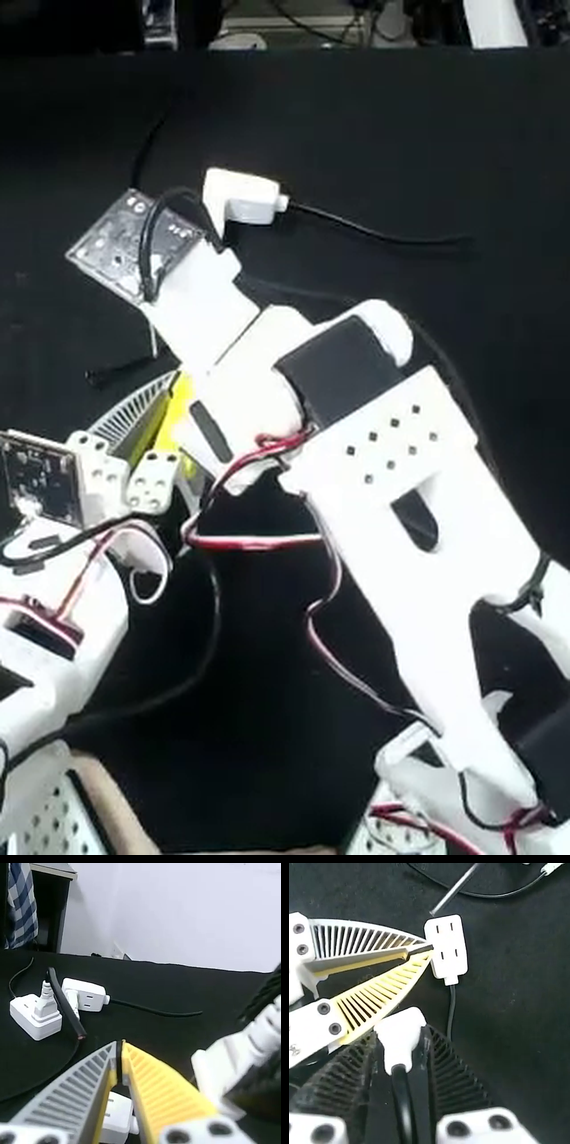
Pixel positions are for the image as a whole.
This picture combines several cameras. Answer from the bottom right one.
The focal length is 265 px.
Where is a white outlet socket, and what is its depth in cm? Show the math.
Pixel: (447, 945)
Edges: (441, 917), (453, 984)
Span in pixels = √((453 − 441)² + (984 − 917)²) = 68 px
Physical span ≈ 5.5 cm
Depth = focal length × physical span / span in pixels = 265 × 5.5 / 68 = 21.4 cm
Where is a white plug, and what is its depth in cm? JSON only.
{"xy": [399, 1030], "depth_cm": 12.9}
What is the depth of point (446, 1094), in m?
0.089
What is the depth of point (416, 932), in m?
0.235
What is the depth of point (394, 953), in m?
0.140
